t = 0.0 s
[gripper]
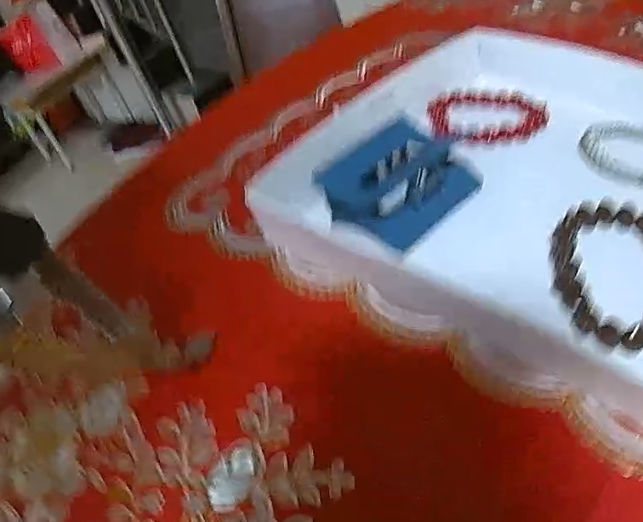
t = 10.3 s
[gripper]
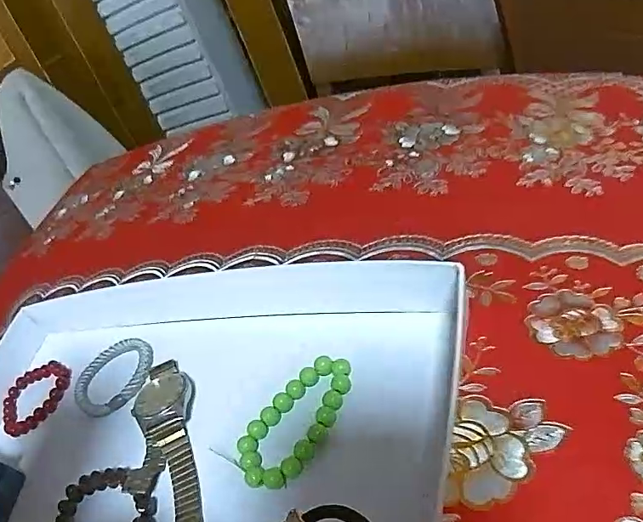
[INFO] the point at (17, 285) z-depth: 49.2 centimetres.
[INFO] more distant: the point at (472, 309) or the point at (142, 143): The point at (142, 143).
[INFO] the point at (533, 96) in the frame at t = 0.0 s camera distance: 30.4 centimetres.
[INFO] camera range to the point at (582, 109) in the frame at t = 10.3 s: 39.9 centimetres.
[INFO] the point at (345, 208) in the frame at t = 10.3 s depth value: 36.9 centimetres.
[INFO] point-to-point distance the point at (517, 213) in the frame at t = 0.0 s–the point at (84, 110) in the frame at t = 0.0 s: 322.2 centimetres.
